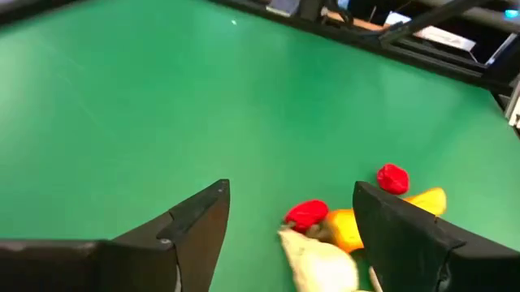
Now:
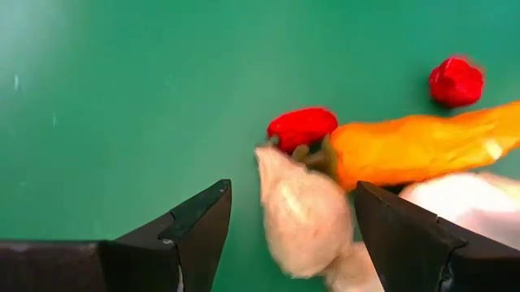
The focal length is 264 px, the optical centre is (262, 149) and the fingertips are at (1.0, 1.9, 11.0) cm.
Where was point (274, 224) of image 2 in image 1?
[304, 280]
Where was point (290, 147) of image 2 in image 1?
[303, 227]
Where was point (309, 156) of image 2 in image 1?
[319, 232]
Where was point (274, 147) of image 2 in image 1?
[291, 229]
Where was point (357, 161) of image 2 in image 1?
[349, 232]
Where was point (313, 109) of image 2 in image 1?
[312, 201]
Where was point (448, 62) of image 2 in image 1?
[386, 166]
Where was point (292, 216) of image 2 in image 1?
[317, 271]
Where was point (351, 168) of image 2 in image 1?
[346, 238]
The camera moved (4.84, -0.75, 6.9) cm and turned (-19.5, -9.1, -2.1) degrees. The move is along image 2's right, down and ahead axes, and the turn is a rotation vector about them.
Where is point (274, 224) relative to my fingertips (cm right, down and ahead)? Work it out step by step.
Same point in image 1: (304, 280)
Lens distortion: small
Without the rotation = (304, 280) rotated by (19.5, 9.1, 2.1) degrees = (339, 185)
Parallax in x = 339 - 274 = 65 px
Pixels from centre = 339 - 262 = 77 px
Depth = (focal length * move right - pixels from centre * move ahead) / parallax = (264 * 4.84 - 77 * 6.9) / 65 = (1277.76 - 531.3) / 65 = 746.46 / 65 = 11.5 cm
Right of the camera = (x - centre x) * depth / focal length = (274 - 262) * 11.5 / 264 = 0.5 cm
Down from the camera = (y - centre y) * depth / focal length = (224 - 149) * 11.5 / 264 = 3.3 cm
From the fingertips = (right, down, depth) - fingertips = (0.5, 3.3, 11.5) - (1.0, 1.9, 11.0) = (-0.5, 1.4, 0.5) cm
Between the fingers? maybe
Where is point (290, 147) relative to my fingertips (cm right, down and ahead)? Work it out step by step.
Same point in image 1: (303, 227)
Lens distortion: small
Without the rotation = (303, 227) rotated by (19.5, 9.1, 2.1) degrees = (344, 138)
Parallax in x = 344 - 290 = 54 px
Pixels from centre = 344 - 262 = 82 px
Depth = (focal length * move right - pixels from centre * move ahead) / parallax = (264 * 4.84 - 82 * 6.9) / 54 = (1277.76 - 565.8) / 54 = 711.96 / 54 = 13.2 cm
Right of the camera = (x - centre x) * depth / focal length = (290 - 262) * 13.2 / 264 = 1.4 cm
Down from the camera = (y - centre y) * depth / focal length = (147 - 149) * 13.2 / 264 = -0.1 cm
From the fingertips = (right, down, depth) - fingertips = (1.4, -0.1, 13.2) - (1.0, 1.9, 11.0) = (0.4, -2.0, 2.2) cm
Between the fingers? no
